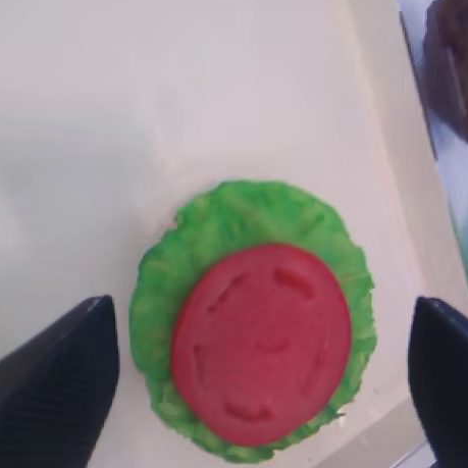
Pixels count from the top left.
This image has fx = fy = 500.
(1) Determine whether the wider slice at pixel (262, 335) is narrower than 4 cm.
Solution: nope
